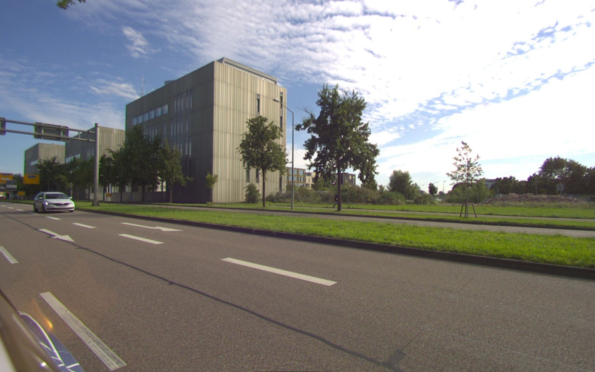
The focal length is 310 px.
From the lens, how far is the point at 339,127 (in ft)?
82.7

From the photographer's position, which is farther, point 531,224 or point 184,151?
point 184,151

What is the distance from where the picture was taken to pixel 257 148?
33518mm

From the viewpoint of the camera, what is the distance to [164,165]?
4622cm

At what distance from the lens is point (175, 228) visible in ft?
42.4

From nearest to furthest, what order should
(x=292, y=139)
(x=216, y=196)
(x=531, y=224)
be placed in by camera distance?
(x=531, y=224)
(x=292, y=139)
(x=216, y=196)

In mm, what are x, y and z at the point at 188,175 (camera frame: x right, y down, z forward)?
(-19033, -1702, 56611)

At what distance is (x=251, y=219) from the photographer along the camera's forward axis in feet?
46.0

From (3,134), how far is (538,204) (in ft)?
217

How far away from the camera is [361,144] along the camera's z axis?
2649 centimetres

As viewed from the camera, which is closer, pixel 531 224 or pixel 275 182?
pixel 531 224

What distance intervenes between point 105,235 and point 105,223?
5.28 metres

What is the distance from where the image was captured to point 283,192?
6397 centimetres

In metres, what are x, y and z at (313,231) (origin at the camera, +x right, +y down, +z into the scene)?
(0.63, 1.39, 9.52)

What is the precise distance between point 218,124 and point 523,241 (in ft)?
163

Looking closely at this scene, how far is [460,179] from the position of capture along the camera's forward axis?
19.9 metres

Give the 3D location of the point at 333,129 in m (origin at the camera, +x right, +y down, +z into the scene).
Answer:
(3.33, -4.44, 25.52)

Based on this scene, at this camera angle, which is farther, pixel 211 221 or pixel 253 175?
pixel 253 175

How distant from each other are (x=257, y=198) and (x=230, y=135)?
12.1 meters

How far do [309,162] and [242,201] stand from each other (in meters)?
28.4

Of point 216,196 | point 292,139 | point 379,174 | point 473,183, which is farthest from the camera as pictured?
point 216,196

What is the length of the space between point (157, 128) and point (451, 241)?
67.3 metres

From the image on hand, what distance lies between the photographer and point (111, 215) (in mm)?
19718
